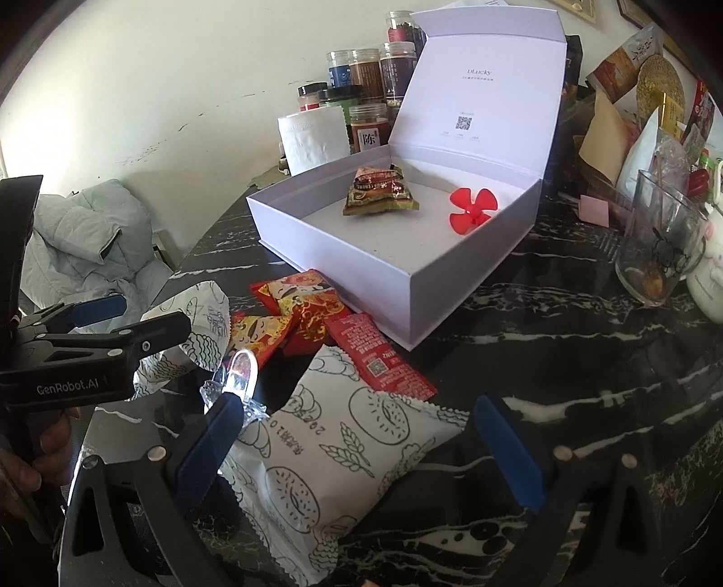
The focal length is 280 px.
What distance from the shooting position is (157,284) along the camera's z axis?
66.7 cm

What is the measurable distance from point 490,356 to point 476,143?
0.829 ft

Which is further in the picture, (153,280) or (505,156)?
(153,280)

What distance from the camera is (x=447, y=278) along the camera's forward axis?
0.528 feet

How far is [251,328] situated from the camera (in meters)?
0.173

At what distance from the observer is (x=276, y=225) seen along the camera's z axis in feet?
0.772

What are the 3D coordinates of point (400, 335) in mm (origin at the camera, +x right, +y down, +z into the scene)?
(26, 14, 174)

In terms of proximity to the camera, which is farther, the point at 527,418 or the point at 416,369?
the point at 416,369

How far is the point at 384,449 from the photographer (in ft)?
0.313

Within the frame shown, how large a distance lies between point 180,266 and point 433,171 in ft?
1.157

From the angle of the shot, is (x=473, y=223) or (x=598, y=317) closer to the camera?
(x=598, y=317)

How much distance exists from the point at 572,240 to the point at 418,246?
183 mm

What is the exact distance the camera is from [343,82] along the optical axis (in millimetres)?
387

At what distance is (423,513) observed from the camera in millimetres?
105

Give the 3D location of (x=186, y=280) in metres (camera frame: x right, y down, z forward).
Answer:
(-0.202, -0.038, 0.280)

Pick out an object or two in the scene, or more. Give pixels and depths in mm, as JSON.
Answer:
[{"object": "doughnut pack", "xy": [335, 456], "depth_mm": 92}, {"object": "box", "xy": [470, 271], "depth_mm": 179}]

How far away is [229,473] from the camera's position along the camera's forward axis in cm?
9.4

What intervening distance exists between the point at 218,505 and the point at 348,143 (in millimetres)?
399
